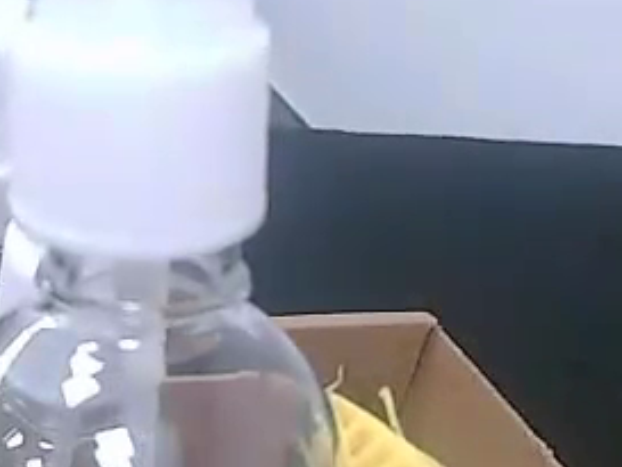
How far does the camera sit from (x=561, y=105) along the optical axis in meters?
0.97

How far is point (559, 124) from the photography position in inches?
38.29

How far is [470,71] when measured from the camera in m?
1.07

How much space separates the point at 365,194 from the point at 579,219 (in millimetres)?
108

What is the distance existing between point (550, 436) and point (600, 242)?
16.0cm

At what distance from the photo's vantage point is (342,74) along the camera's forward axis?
4.123ft

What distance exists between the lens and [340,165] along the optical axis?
1.635ft

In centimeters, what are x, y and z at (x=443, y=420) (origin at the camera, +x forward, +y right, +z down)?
(27.8, 3.3, 4.8)

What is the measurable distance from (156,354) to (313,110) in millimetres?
1232

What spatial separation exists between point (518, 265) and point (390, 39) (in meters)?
0.75

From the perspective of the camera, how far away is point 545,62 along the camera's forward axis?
98.5 cm

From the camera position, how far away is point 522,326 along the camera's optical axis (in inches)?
16.69

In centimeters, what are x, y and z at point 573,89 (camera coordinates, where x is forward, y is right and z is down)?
(95.9, 22.2, -12.4)

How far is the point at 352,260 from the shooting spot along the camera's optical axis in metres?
0.43

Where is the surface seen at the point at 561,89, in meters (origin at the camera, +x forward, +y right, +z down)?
(0.972, 0.216, -0.126)

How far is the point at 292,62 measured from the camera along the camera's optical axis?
53.46 inches
